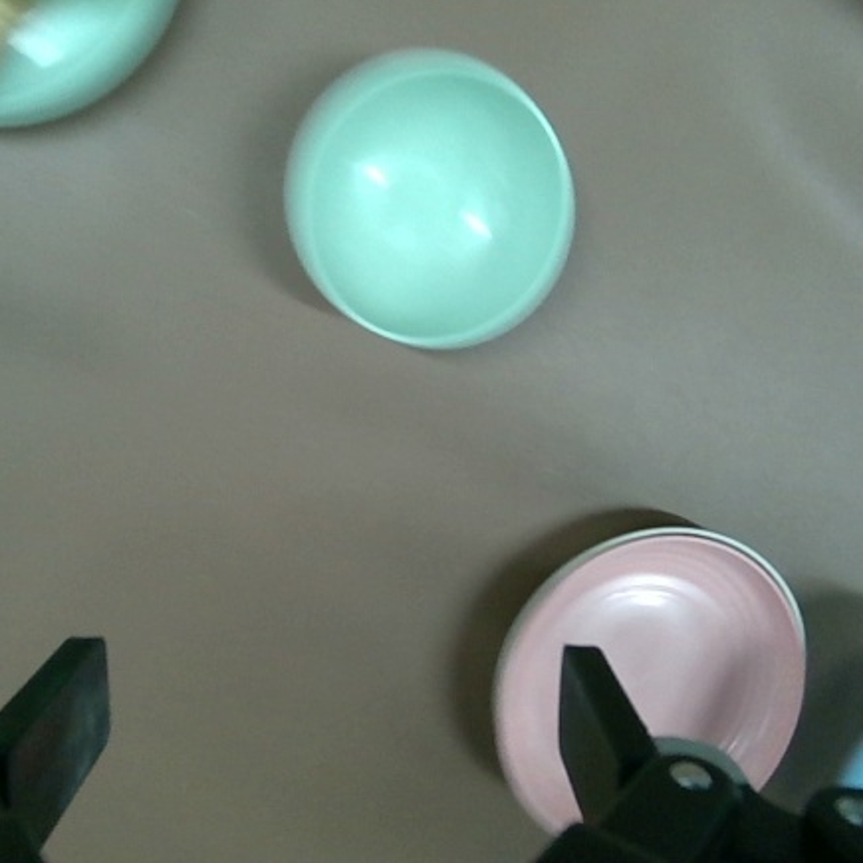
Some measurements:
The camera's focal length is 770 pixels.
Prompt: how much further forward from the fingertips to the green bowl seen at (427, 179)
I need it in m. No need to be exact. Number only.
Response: 0.26

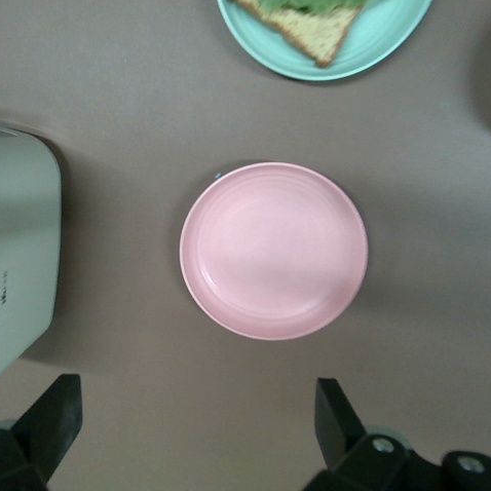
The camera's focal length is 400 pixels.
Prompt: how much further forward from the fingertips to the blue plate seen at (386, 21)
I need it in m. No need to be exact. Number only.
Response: 0.23

